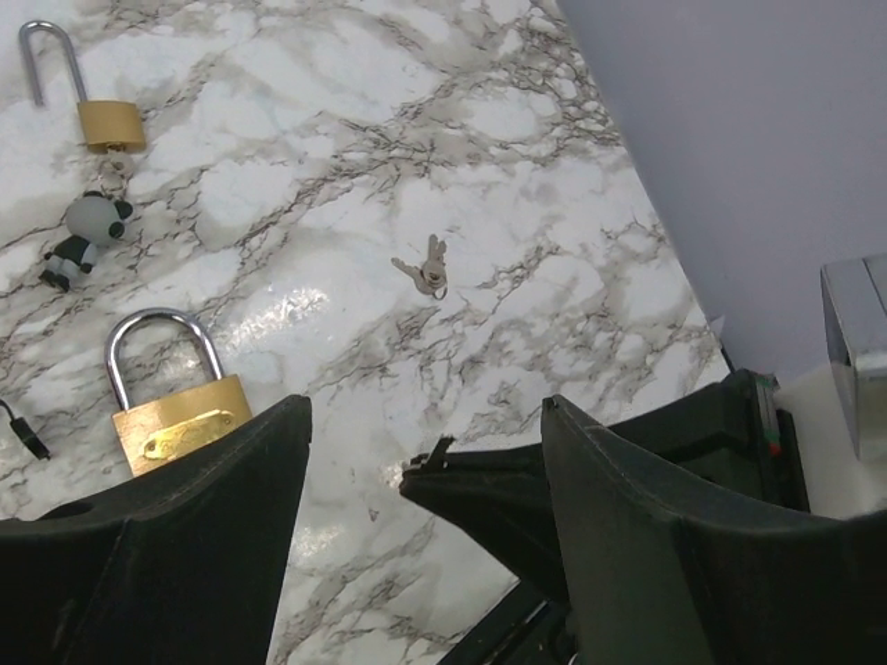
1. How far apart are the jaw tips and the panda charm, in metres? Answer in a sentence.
The panda charm sits 0.240 m from the gripper's fingertips.
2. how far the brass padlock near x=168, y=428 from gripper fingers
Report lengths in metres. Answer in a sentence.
From the end effector fingertips to the brass padlock near x=168, y=428 it is 0.202 m.
